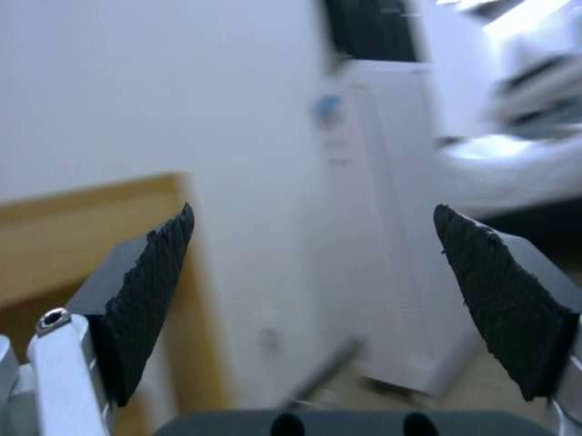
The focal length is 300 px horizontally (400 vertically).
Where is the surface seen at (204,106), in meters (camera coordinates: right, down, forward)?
(-0.418, -0.385, 1.381)

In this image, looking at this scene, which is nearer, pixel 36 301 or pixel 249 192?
pixel 36 301

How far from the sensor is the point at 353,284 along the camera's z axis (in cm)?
124.1

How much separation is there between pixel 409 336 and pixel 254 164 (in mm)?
934

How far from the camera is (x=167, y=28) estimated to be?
130.6 centimetres

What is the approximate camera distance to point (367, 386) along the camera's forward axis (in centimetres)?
132.1

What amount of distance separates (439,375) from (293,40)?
1540 millimetres

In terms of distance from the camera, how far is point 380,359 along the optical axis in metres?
1.206

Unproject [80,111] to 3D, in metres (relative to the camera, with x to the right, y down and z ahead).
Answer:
(-0.777, -0.289, 1.071)

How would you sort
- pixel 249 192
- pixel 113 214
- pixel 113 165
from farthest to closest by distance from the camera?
pixel 249 192 > pixel 113 165 > pixel 113 214

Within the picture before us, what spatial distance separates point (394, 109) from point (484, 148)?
0.958m

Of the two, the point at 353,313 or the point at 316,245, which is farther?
the point at 316,245

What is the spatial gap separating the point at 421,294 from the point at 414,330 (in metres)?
0.125

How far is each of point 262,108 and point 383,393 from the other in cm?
119.4

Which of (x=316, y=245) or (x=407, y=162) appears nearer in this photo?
(x=407, y=162)

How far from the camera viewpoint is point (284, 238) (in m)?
1.586

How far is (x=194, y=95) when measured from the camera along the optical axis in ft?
4.450

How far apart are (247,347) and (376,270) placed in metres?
0.657

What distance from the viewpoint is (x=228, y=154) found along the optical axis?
1438 millimetres

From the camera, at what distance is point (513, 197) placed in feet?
5.614

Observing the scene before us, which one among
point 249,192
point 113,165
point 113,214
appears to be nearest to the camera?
point 113,214

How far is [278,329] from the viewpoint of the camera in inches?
58.89

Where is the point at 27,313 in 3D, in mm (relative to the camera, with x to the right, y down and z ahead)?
(-455, 125, 501)
